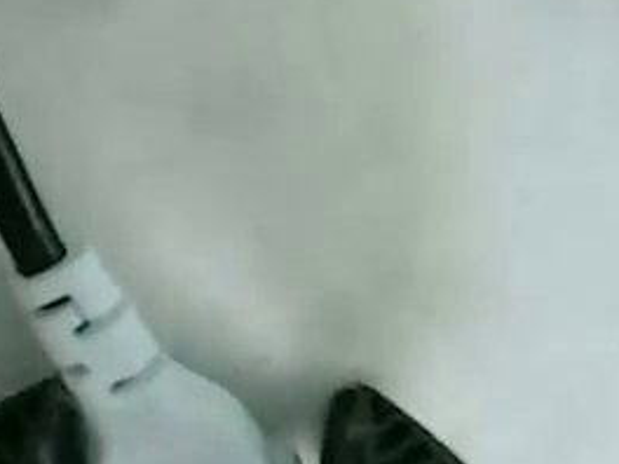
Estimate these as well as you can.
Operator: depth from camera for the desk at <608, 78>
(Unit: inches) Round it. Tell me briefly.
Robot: From the viewpoint of this photo, the desk at <608, 78> is 4 inches away.
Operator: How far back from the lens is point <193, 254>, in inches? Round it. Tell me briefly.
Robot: In camera coordinates, point <193, 254> has a depth of 4 inches.
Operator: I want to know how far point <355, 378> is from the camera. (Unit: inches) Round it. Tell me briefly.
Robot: The camera sees point <355, 378> at a depth of 5 inches.
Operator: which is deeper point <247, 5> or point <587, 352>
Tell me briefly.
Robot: Of point <247, 5> and point <587, 352>, the camera is farther from point <587, 352>.
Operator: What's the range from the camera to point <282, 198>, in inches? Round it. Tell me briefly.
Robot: Point <282, 198> appears at a camera distance of 4 inches.
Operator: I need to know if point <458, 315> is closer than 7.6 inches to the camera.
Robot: Yes
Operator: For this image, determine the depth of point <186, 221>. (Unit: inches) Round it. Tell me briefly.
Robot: The range from the camera to point <186, 221> is 4 inches.
